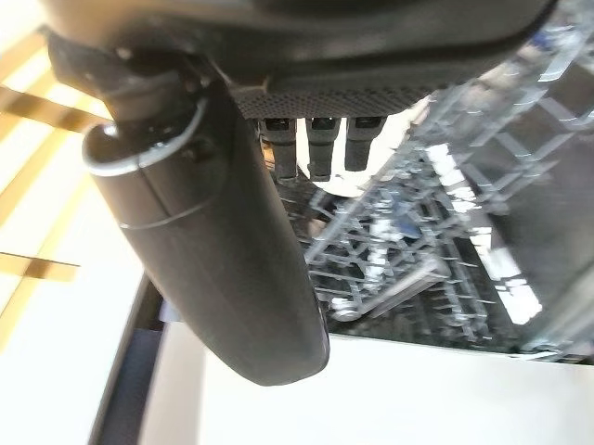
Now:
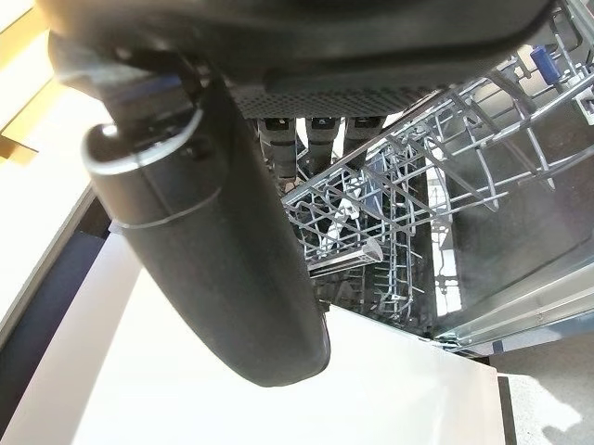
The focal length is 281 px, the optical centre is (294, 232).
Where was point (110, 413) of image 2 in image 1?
out of view
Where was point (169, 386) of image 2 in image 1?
out of view
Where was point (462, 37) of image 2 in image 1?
on the gripper
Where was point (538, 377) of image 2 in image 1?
out of view
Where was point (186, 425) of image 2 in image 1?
out of view
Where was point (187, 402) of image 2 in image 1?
out of view
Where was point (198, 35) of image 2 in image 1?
on the gripper
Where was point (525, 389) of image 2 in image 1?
out of view
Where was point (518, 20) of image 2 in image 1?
on the gripper
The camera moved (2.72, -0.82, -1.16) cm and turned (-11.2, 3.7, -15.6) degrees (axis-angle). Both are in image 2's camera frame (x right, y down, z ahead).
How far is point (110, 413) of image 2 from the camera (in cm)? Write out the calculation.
In image 1: out of view, so can't triangulate
Estimated depth ~ 21.6 cm
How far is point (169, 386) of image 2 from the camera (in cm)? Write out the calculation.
In image 1: out of view, so can't triangulate
Estimated depth ~ 25.1 cm
